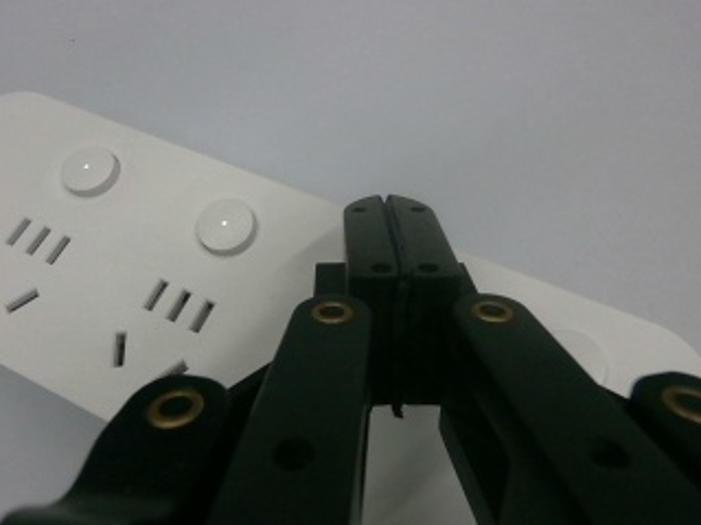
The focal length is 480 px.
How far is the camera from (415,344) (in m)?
0.085

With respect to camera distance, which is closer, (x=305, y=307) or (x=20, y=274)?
(x=305, y=307)

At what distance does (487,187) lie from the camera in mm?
156

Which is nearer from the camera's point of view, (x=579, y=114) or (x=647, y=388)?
(x=647, y=388)

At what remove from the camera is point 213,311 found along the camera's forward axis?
0.108m

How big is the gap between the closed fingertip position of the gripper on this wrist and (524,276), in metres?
0.036

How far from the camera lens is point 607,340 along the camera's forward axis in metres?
0.104

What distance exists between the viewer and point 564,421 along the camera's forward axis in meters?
0.055

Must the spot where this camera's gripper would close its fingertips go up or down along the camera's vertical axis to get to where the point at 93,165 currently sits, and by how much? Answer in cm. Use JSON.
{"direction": "up", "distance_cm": 2.1}

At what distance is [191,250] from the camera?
11.5cm

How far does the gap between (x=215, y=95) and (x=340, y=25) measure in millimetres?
57

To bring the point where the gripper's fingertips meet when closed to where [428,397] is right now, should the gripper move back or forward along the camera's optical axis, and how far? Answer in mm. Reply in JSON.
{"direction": "back", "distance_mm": 21}

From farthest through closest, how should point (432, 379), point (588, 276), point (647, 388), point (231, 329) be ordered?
point (588, 276) > point (231, 329) > point (432, 379) > point (647, 388)

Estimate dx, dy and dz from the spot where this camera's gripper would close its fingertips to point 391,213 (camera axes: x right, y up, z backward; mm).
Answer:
(4, 7, 0)

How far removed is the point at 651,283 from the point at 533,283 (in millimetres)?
57

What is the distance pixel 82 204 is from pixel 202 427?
0.088 metres

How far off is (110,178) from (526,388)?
0.364ft

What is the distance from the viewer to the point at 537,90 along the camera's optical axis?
0.561 feet

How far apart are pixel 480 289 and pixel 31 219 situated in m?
0.112

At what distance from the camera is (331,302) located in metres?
0.078

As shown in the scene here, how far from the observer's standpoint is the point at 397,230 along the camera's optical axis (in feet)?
0.326

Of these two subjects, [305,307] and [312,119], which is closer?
[305,307]

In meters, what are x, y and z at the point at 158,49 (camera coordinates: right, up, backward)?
(-0.076, 0.084, -0.187)

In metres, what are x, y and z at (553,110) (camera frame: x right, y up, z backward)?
(0.072, 0.054, -0.168)

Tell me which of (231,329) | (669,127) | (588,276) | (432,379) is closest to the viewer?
(432,379)

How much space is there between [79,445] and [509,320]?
0.392 feet

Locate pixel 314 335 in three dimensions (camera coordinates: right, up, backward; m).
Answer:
(-0.005, -0.011, -0.071)
